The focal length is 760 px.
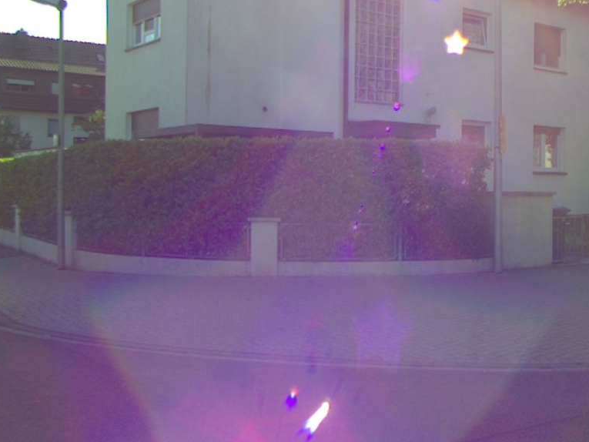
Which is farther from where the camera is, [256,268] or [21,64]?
[21,64]

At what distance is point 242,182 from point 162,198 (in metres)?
1.43

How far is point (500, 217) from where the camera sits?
12306 millimetres

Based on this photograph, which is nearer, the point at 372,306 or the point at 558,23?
the point at 372,306

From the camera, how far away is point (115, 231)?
42.7ft

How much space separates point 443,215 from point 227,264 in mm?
3492

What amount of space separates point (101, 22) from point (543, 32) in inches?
485

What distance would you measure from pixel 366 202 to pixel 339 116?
5402 millimetres

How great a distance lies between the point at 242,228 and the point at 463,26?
9781 millimetres

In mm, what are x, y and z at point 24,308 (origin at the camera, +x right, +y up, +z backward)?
(-3266, -1013, -9730)

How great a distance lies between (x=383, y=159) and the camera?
11843 millimetres

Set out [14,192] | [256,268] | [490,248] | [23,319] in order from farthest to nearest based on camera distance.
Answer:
[14,192] → [490,248] → [256,268] → [23,319]

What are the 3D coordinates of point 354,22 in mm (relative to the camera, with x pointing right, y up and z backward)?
(1361, 4291, -16925)

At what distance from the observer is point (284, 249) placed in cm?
1196

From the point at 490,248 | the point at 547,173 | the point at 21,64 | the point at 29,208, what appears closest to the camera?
the point at 490,248

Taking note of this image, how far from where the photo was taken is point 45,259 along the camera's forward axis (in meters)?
15.3

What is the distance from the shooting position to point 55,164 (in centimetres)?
1459

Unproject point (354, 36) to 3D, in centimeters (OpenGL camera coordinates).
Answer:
(136, 399, -1696)

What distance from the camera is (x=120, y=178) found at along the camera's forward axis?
12.9m

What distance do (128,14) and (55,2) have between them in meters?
6.98

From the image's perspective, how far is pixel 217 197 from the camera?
482 inches

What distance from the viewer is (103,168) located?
13.2m

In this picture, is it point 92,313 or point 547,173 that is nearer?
point 92,313
